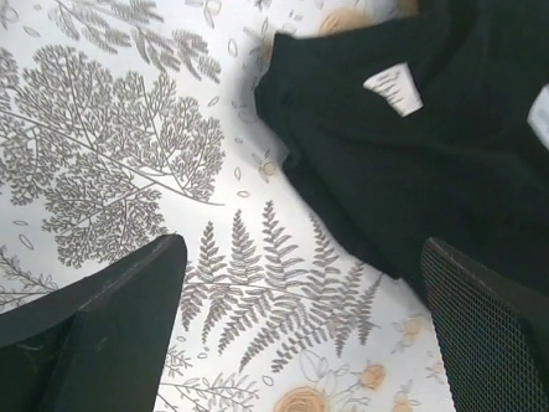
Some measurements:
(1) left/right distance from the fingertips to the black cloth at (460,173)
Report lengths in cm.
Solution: 10.3 cm to the right, approximately.
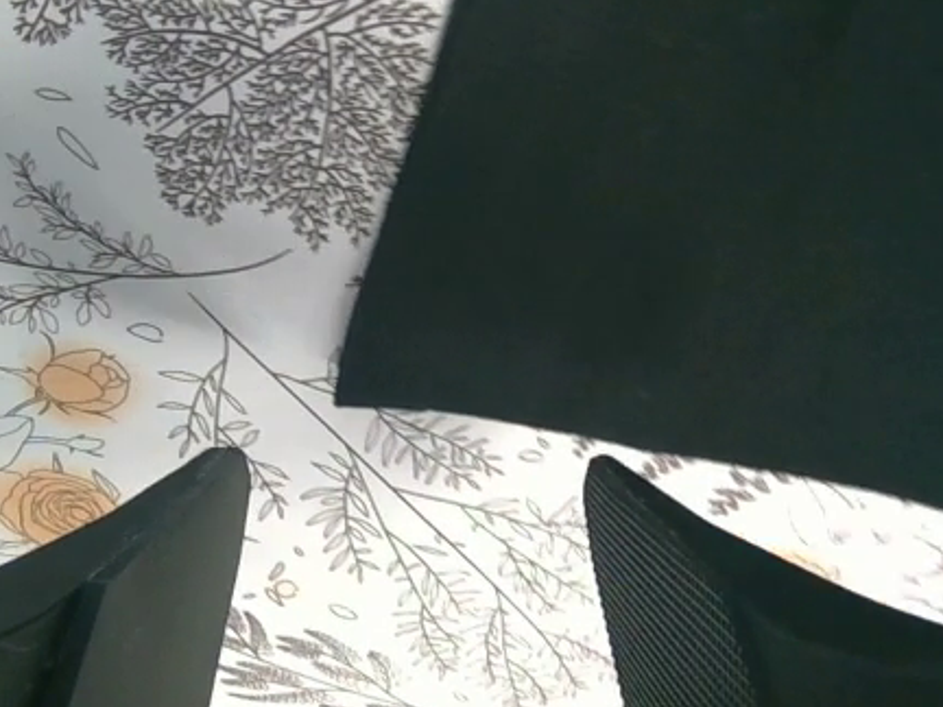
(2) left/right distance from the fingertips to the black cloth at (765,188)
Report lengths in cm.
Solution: 6.5 cm to the right, approximately.
